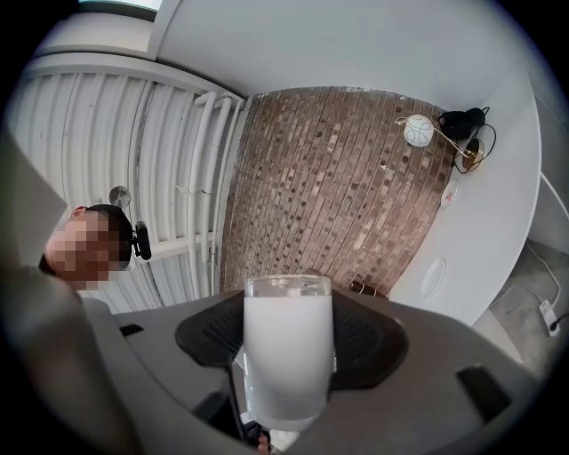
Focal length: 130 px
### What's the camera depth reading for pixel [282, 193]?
The estimated depth of pixel [282, 193] from the camera is 1058 mm.

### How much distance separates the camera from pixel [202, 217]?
The distance from the camera to pixel [202, 217] is 1348 mm.

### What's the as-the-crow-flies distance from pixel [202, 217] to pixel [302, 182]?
Straight-line distance, pixel [202, 217] to pixel [302, 182]: 1148 mm.

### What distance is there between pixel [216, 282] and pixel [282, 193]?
Measured point to point, pixel [216, 282] and pixel [282, 193] are 2012 mm apart.

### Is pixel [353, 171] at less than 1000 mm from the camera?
Yes

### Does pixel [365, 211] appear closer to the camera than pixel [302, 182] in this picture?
Yes

